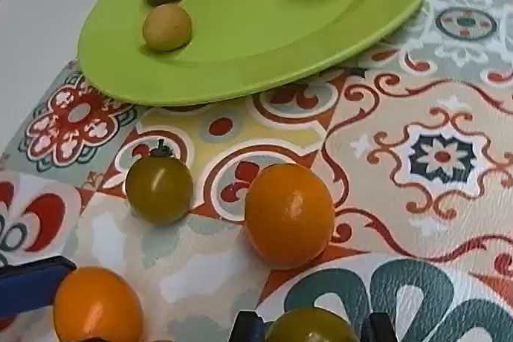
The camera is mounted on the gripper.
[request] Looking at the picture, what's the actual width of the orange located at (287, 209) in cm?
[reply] The breadth of the orange located at (287, 209) is about 3.0 cm.
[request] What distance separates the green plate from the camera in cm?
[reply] Seen from the camera, the green plate lies at a depth of 23.4 cm.
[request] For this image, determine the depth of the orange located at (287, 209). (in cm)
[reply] The camera sees the orange located at (287, 209) at a depth of 14.5 cm.
